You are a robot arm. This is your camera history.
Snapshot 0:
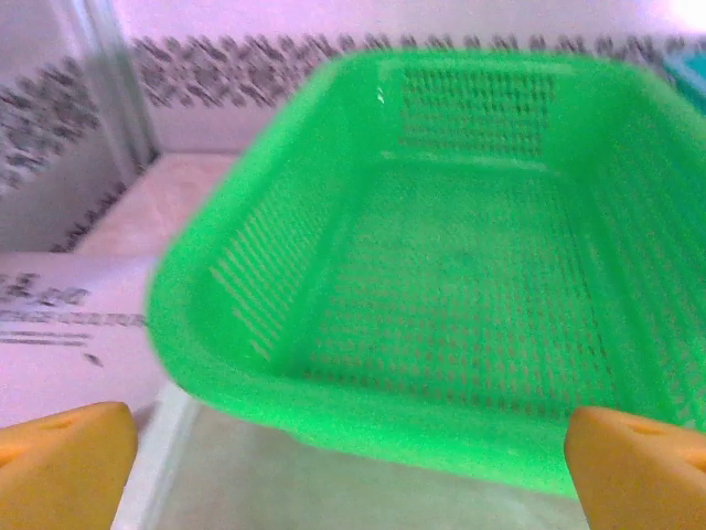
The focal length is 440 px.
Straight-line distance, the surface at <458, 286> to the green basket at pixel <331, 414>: 0.19 meters.
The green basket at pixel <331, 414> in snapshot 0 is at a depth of 0.13 meters.
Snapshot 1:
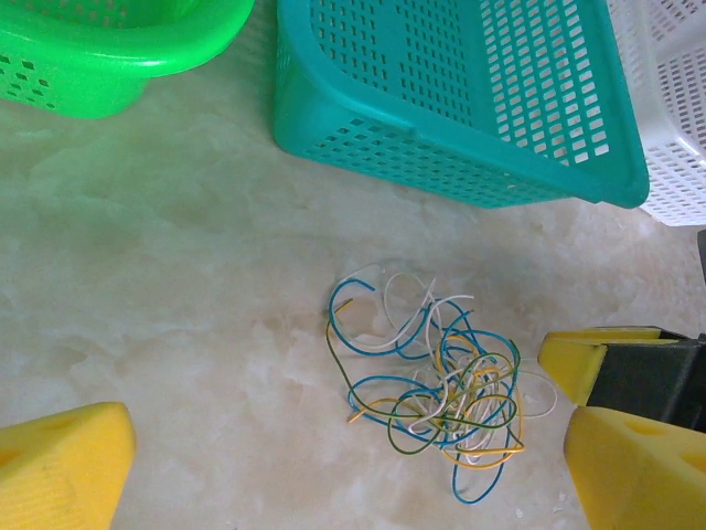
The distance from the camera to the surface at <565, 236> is 0.40 meters.
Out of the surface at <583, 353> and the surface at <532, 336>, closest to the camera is the surface at <583, 353>.
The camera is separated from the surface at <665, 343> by 0.20 meters.
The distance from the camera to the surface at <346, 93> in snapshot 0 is 0.37 meters.
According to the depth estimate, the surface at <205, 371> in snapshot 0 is 0.14 meters from the camera.
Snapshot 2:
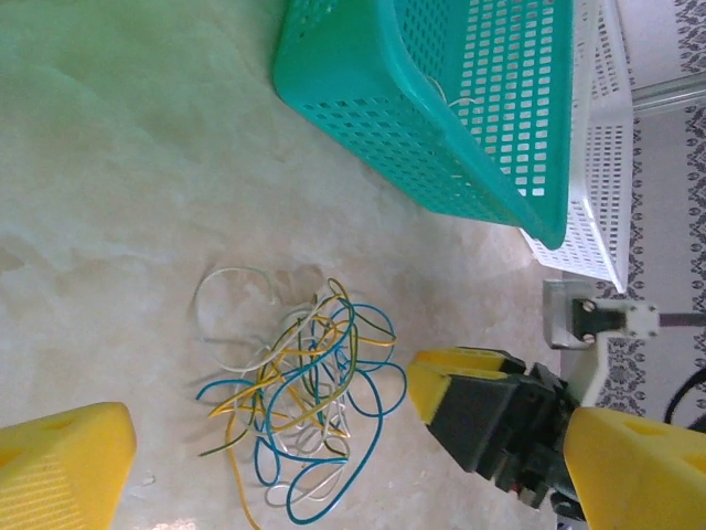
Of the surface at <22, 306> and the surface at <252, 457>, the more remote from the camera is the surface at <252, 457>.
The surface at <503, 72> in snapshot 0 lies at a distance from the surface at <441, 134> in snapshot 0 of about 0.07 meters.
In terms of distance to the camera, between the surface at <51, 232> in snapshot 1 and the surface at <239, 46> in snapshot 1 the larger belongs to the surface at <239, 46> in snapshot 1.
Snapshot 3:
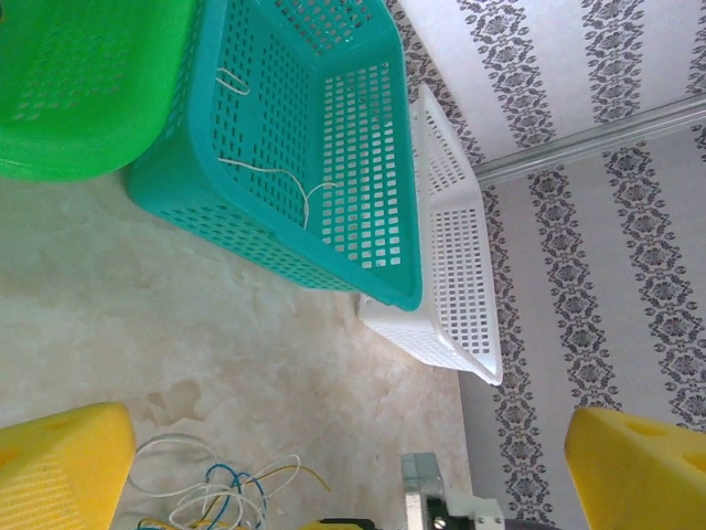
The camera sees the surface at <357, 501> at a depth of 0.42 meters.
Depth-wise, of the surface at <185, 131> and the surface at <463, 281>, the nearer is the surface at <185, 131>.
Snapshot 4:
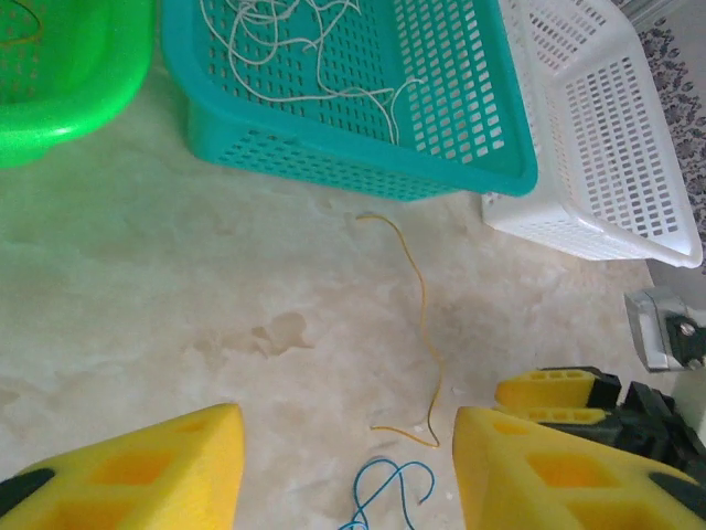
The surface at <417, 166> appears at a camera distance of 0.25 meters.
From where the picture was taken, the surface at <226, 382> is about 0.26 meters away.
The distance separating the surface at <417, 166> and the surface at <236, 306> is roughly 0.14 meters.
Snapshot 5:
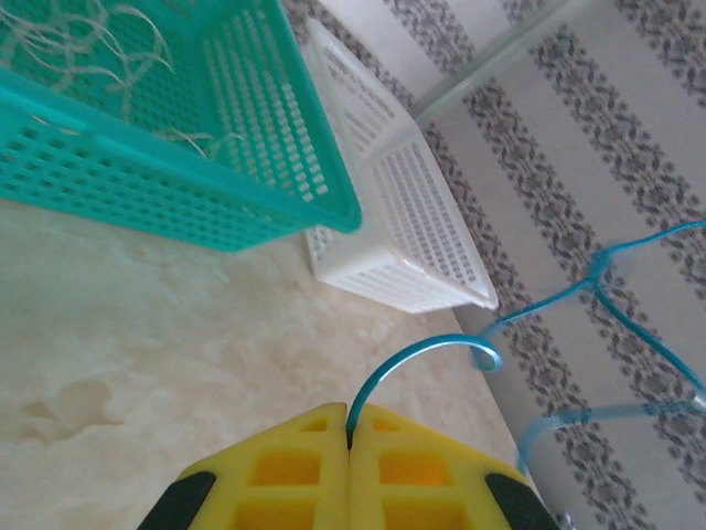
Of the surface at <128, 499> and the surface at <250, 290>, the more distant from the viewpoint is the surface at <250, 290>.
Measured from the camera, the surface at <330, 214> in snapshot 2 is 0.29 meters away.
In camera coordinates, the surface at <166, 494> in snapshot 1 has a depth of 0.19 meters.
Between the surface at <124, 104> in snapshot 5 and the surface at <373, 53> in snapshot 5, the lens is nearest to the surface at <124, 104> in snapshot 5.
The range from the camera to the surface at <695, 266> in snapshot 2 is 0.67 meters.
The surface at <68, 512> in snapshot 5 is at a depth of 0.19 meters.
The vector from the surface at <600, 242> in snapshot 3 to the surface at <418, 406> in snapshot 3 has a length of 0.46 meters.
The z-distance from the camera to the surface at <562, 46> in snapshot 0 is 0.40 meters.
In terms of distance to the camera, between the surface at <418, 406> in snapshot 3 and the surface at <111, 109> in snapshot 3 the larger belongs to the surface at <418, 406> in snapshot 3.
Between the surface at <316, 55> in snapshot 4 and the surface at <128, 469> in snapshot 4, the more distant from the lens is the surface at <316, 55> in snapshot 4.
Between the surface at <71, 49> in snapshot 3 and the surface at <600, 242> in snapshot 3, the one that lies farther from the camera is the surface at <600, 242> in snapshot 3.
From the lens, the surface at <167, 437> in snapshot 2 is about 0.20 meters away.
